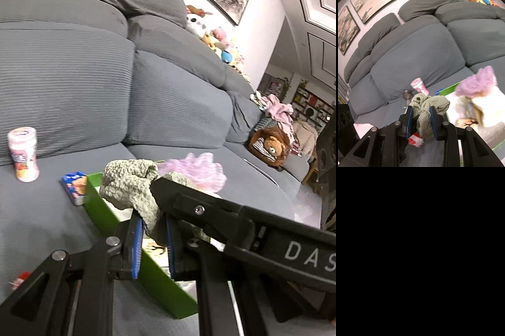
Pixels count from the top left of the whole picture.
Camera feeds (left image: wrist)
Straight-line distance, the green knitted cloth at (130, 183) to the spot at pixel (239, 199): 52.9 cm.
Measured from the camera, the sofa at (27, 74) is 25.8 cm away.
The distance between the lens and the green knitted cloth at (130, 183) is 12.0 cm.
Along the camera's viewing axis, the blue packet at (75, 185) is 30.8 cm out.
